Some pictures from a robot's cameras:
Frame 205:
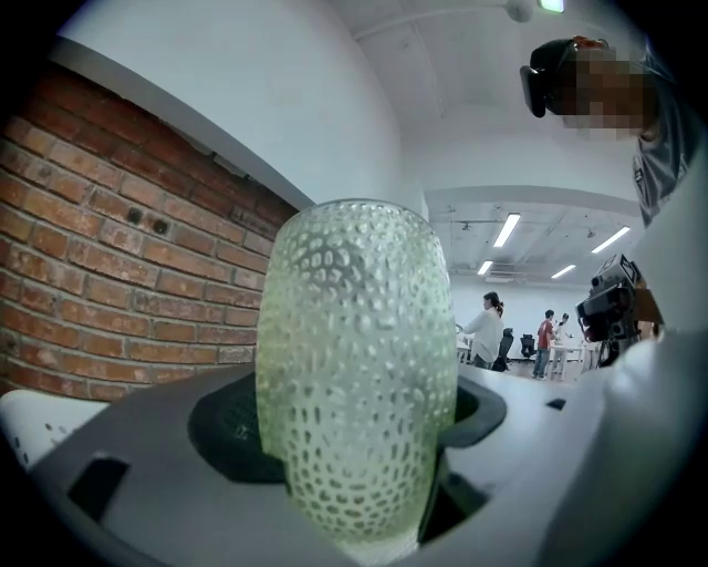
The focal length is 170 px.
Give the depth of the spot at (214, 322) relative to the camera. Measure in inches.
14.7
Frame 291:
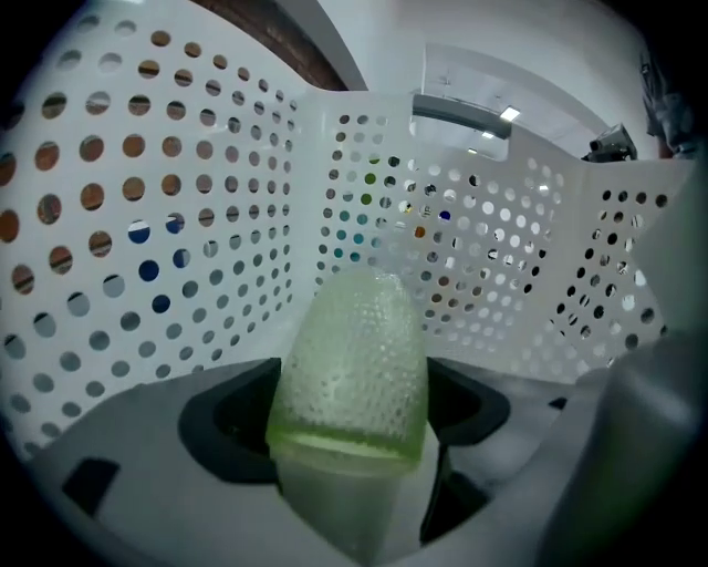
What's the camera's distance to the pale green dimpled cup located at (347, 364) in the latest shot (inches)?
3.0
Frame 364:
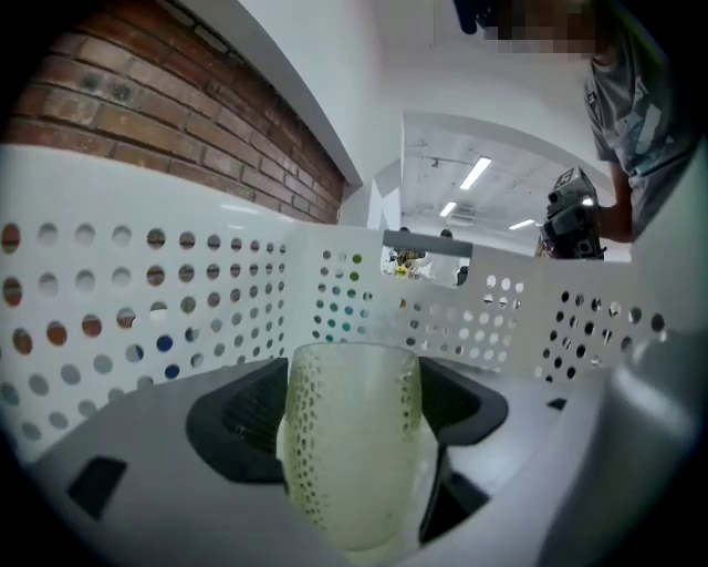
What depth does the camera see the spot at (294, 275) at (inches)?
6.4
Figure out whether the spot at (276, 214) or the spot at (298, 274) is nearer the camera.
spot at (276, 214)
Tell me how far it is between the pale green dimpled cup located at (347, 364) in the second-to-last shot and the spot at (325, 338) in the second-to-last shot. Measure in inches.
0.7
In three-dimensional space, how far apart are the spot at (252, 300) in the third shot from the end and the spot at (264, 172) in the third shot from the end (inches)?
14.9
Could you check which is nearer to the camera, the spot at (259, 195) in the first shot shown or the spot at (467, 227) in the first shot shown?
spot at (259, 195) in the first shot shown
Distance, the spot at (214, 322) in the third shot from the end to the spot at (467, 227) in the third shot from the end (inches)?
159.0
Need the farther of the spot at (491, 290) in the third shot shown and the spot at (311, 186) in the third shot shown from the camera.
spot at (311, 186) in the third shot shown
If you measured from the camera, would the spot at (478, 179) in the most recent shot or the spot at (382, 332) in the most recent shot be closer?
spot at (382, 332) in the most recent shot
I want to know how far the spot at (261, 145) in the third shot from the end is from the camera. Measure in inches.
12.5
